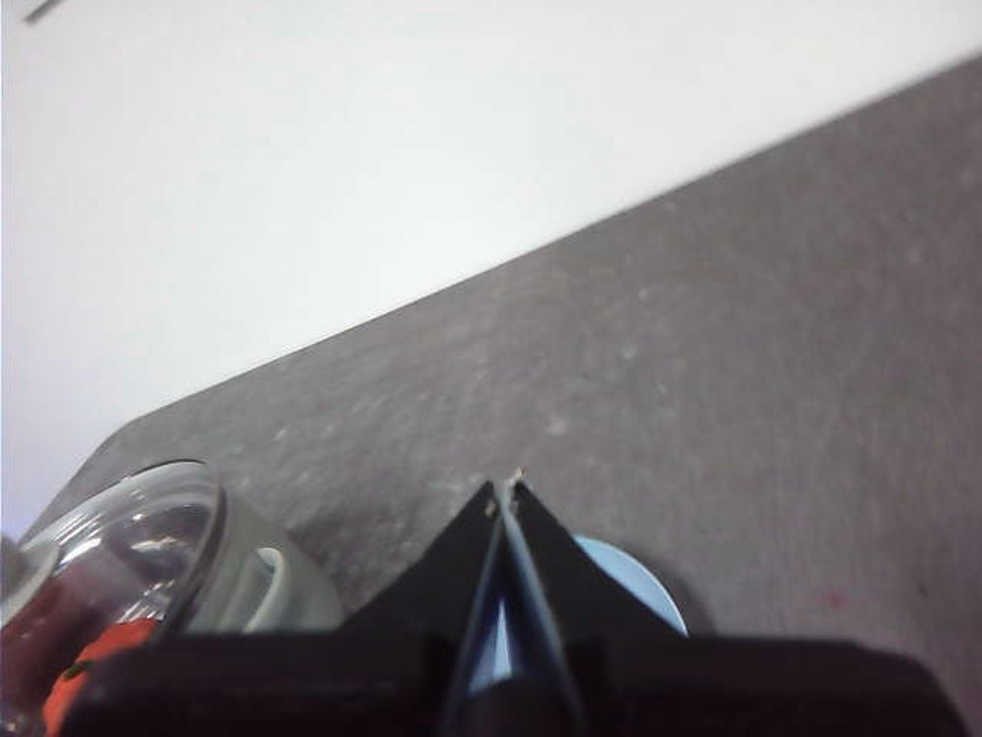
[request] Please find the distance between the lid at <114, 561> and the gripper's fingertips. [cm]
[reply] roughly 44.8 centimetres
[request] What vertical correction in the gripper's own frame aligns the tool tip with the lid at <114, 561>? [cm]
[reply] down 22.5 centimetres
